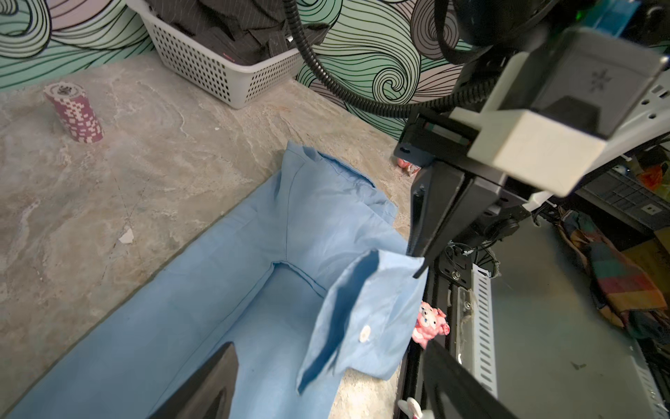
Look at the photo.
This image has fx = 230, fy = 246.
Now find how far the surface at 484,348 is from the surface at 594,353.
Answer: 0.279 meters
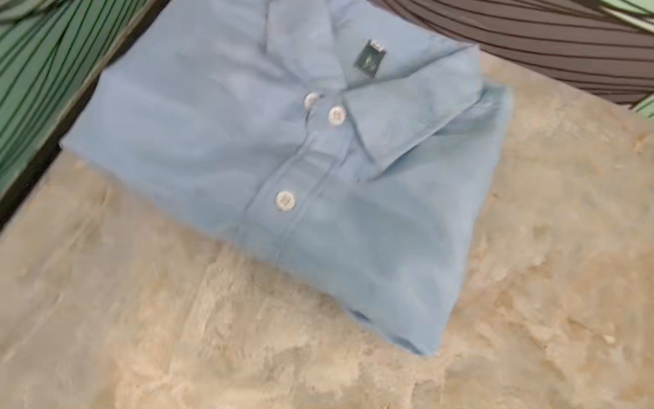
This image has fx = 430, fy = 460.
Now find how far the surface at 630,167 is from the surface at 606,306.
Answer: 0.128 meters
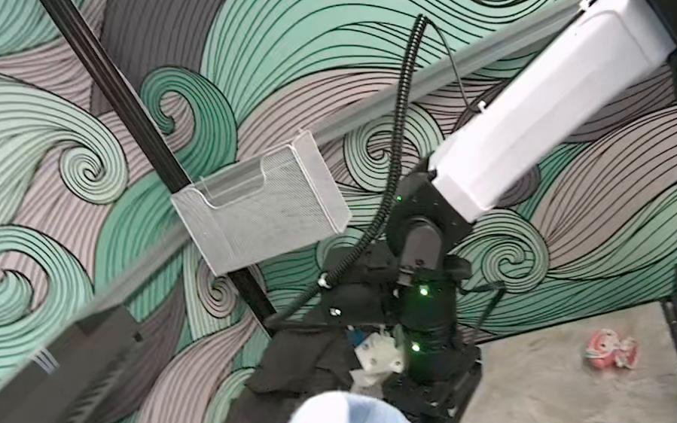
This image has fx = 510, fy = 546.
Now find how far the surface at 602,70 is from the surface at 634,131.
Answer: 0.422 meters
